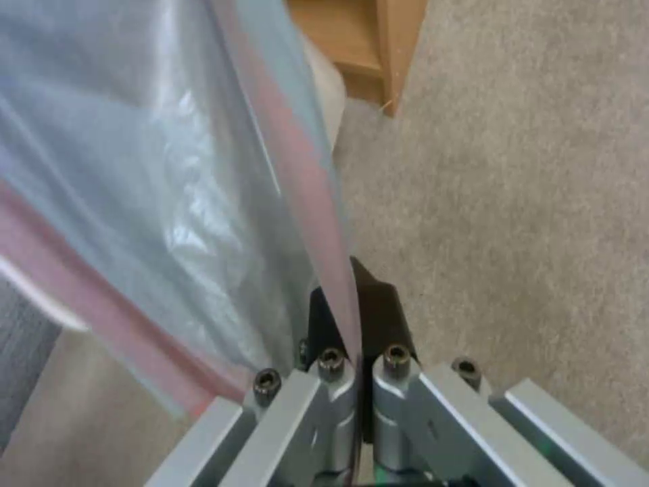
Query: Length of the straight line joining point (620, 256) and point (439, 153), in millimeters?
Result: 227 mm.
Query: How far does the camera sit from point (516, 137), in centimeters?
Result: 44.3 cm.
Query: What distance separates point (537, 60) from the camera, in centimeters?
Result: 47.2 cm.
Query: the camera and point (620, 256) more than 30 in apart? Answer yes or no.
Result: No.
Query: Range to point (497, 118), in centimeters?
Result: 45.7 cm.
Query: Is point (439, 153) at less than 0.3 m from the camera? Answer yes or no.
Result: No.
